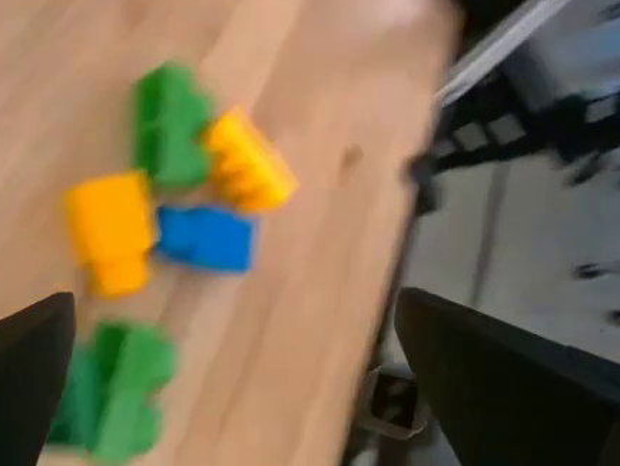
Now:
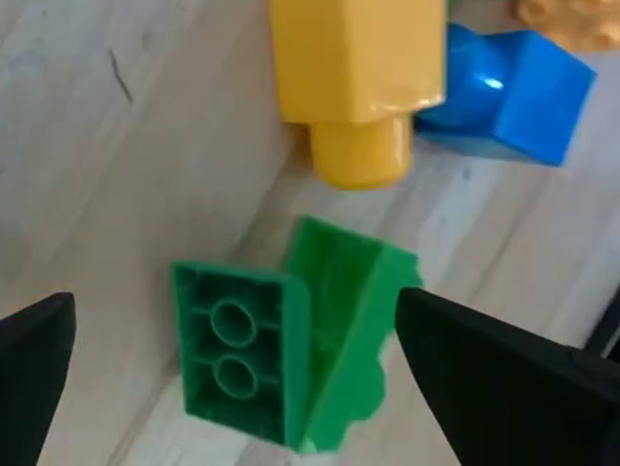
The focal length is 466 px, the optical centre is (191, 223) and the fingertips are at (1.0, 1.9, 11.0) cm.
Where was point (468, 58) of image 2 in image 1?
[172, 223]
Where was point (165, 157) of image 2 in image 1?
[3, 289]
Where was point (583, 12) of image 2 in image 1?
[247, 191]
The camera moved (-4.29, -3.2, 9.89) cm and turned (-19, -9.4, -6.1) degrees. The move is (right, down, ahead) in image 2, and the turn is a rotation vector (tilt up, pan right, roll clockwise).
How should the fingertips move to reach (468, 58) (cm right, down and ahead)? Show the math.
Same point in image 1: (172, 223)
Lens distortion: small
Corrected for the turn = (172, 223) rotated by (19, 9.4, 6.1) degrees = (259, 64)
Parallax in x = 259 - 468 = -209 px
Pixels from centre = 259 - 191 = 68 px
Depth = (focal length × move right - pixels from centre × move ahead) / parallax = (466 × (-4.29) - 68 × 9.89) / (-209) = (-1999.14 - 672.52) / (-209) = -2671.66 / (-209) = 12.8 cm
Right of the camera = (x - centre x) × depth / focal length = (468 - 191) × 12.8 / 466 = 7.6 cm
Down from the camera = (y - centre y) × depth / focal length = (58 - 223) × 12.8 / 466 = -4.5 cm
From the fingertips = (right, down, depth) - fingertips = (7.6, -4.5, 12.8) - (1.0, 1.9, 11.0) = (6.6, -6.4, 1.8) cm
Between the fingers? no
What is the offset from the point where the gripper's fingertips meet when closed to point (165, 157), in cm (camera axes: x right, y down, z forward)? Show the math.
Same point in image 1: (3, 289)
Lens distortion: small
Corrected for the turn = (3, 289) rotated by (19, 9.4, 6.1) degrees = (88, 118)
Parallax in x = 88 - 165 = -77 px
Pixels from centre = 88 - 191 = -103 px
Depth = (focal length × move right - pixels from centre × move ahead) / parallax = (466 × (-4.29) - (-103) × 9.89) / (-77) = (-1999.14 - (-1018.67)) / (-77) = -980.47 / (-77) = 12.7 cm
Right of the camera = (x - centre x) × depth / focal length = (165 - 191) × 12.7 / 466 = -0.7 cm
Down from the camera = (y - centre y) × depth / focal length = (157 - 223) × 12.7 / 466 = -1.8 cm
From the fingertips = (right, down, depth) - fingertips = (-0.7, -1.8, 12.7) - (1.0, 1.9, 11.0) = (-1.7, -3.7, 1.7) cm
Between the fingers? no
